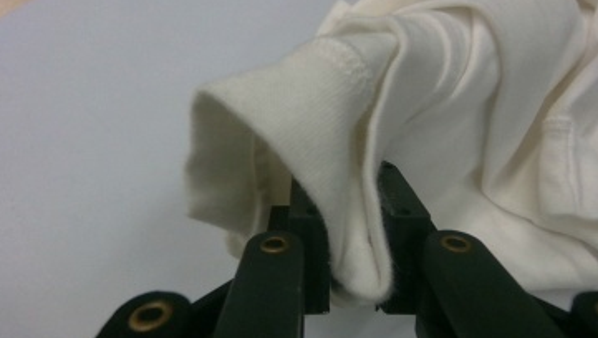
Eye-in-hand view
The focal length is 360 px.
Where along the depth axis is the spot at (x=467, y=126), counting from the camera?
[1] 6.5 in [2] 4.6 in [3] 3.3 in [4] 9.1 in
[2]

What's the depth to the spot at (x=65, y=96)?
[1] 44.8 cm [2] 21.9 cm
[2]

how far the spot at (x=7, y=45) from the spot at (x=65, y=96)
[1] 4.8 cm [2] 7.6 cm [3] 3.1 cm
[2]

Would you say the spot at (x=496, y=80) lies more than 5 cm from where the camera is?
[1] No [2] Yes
[2]

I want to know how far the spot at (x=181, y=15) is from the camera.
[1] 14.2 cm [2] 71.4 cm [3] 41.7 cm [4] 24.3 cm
[4]

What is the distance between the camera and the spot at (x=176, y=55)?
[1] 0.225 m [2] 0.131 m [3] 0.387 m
[1]

